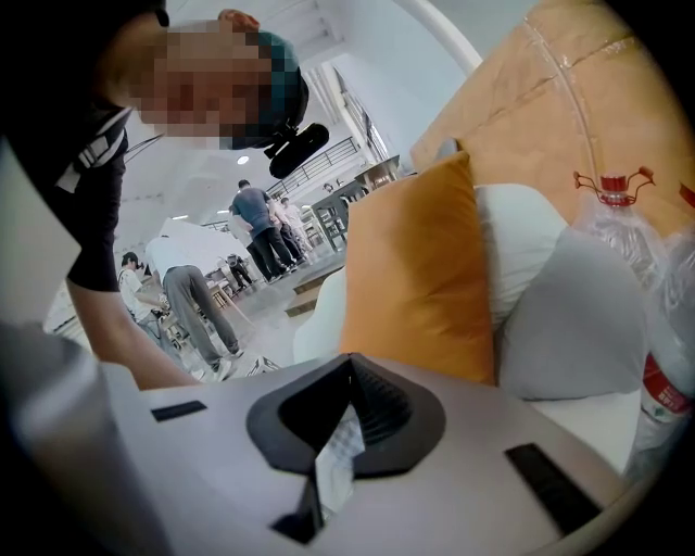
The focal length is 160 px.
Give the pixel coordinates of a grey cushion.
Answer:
[570,327]

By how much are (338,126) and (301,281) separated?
5.924 meters

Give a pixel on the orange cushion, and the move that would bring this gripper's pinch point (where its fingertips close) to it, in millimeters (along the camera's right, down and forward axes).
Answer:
(418,273), offset (125, -66, 160)

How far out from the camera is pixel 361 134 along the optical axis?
13.386ft

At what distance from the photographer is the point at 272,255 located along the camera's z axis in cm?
216.8

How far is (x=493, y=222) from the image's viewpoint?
0.265m

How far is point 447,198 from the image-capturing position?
0.255 m

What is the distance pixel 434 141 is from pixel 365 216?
1.130m

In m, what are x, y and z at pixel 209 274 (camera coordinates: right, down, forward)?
(-3.836, -0.179, 3.759)

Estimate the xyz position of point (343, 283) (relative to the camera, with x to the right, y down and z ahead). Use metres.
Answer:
(-0.019, 0.012, 0.609)

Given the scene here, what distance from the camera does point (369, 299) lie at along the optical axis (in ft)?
1.127

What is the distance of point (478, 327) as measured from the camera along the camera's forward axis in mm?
235

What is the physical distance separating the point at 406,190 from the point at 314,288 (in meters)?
1.552

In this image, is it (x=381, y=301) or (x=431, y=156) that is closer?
(x=381, y=301)

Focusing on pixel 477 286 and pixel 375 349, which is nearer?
pixel 477 286

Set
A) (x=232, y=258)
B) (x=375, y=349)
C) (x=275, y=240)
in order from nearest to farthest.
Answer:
(x=375, y=349), (x=275, y=240), (x=232, y=258)

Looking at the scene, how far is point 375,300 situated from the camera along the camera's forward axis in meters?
0.330

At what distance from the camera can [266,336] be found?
1.649 meters

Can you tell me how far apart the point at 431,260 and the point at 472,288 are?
0.089 m
